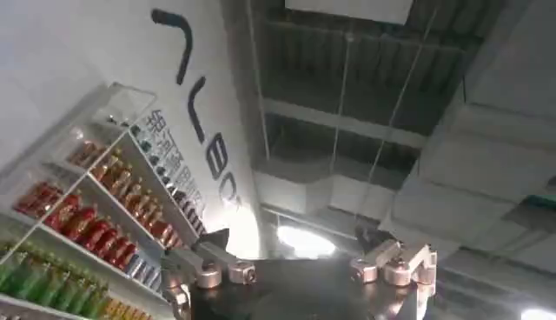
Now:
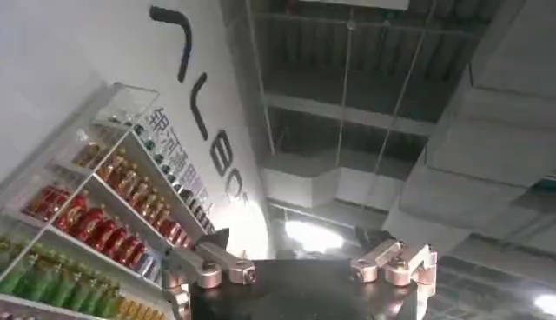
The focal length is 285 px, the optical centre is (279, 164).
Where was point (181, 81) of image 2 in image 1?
[179, 84]
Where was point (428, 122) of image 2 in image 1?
[422, 134]
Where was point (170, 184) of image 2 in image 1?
[164, 186]
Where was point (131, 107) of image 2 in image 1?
[129, 108]
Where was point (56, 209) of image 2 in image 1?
[47, 207]
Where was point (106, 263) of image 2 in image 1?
[95, 263]
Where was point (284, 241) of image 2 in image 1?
[276, 246]
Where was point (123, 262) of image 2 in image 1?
[113, 262]
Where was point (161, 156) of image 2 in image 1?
[156, 158]
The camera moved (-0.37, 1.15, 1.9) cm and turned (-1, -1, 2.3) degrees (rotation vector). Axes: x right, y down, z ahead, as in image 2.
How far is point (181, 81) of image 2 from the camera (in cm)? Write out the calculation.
In image 1: (179, 84)
Lens distortion: small
Without the rotation = (179, 84) rotated by (1, 1, -2.3) degrees = (181, 83)
Parallax in y = 83 − 81 = 2 px, too small to triangulate
Estimated depth ≈ 238.2 cm
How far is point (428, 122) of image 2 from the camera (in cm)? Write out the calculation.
In image 1: (422, 134)
Lens distortion: small
Without the rotation = (422, 134) rotated by (1, 1, -2.3) degrees = (427, 123)
Parallax in x = 427 − 428 = -1 px, too small to triangulate
Estimated depth ≈ 293.3 cm
